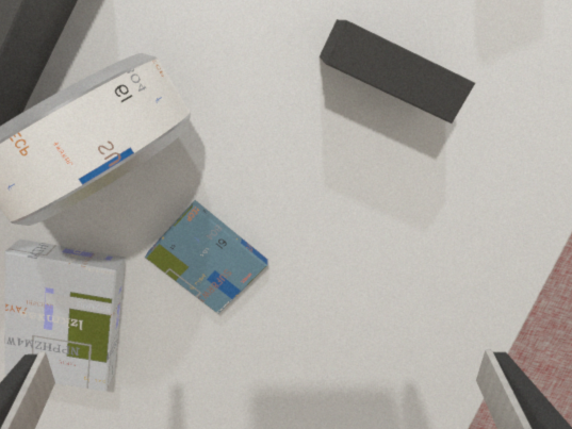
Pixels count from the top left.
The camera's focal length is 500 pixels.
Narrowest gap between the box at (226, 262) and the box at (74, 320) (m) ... 0.013
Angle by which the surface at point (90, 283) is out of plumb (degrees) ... 90
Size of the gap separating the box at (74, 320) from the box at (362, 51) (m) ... 0.148
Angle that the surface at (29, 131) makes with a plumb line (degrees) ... 83
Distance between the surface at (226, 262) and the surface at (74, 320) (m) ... 0.089
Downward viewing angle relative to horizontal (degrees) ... 68
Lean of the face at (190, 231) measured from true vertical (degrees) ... 90
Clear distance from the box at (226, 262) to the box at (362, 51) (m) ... 0.096
